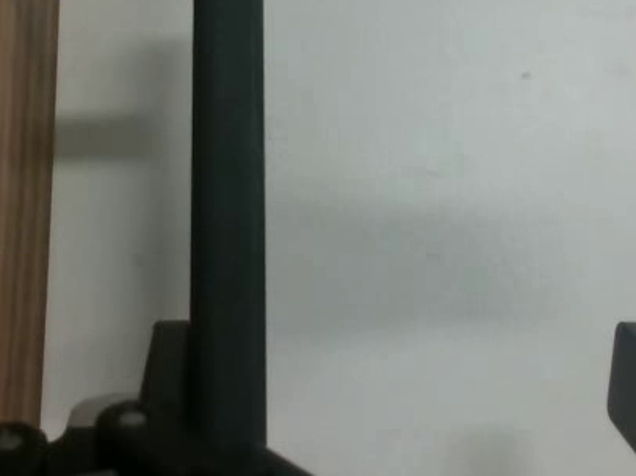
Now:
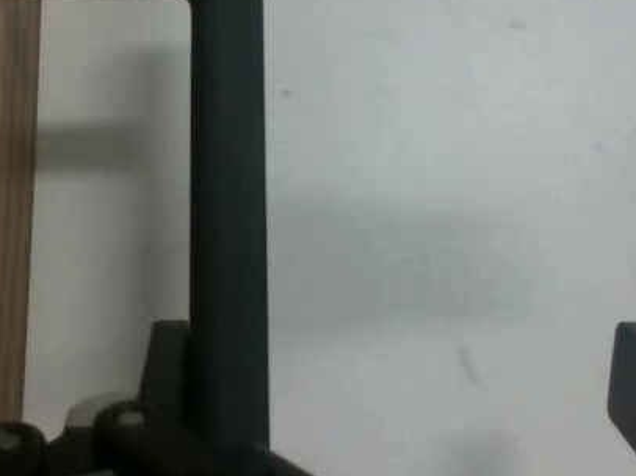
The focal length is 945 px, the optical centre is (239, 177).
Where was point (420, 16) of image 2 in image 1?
out of view
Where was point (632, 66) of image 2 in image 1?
out of view
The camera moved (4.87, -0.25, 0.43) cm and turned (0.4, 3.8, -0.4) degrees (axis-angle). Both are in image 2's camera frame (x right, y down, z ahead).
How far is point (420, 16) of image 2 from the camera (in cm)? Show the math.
Same point in image 1: out of view, so can't triangulate
Estimated depth ≈ 26.9 cm
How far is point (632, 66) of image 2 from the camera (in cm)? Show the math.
Same point in image 1: out of view, so can't triangulate
Estimated depth ≈ 26.5 cm
